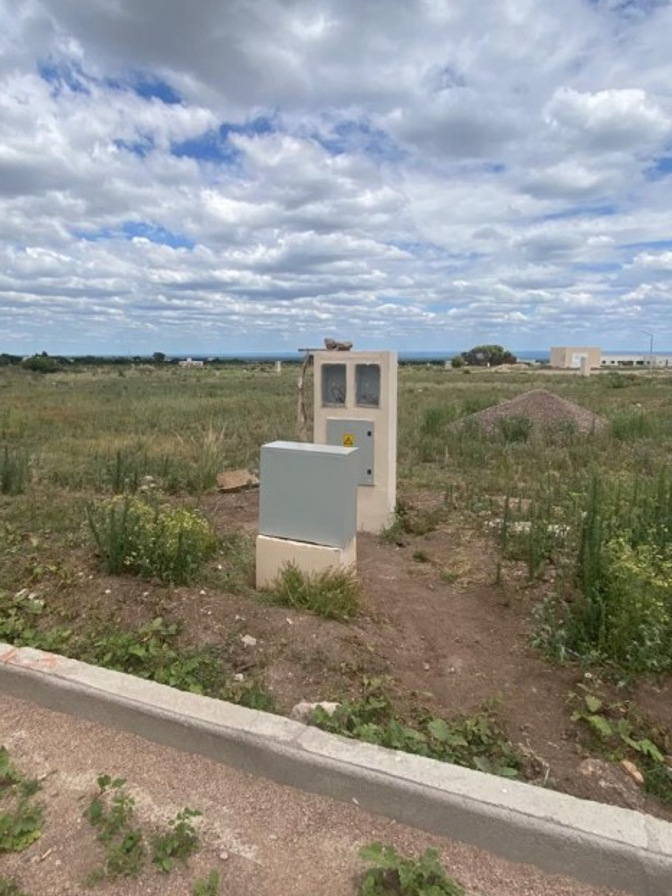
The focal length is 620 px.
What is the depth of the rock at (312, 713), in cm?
299.4
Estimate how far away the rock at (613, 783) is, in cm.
259.0
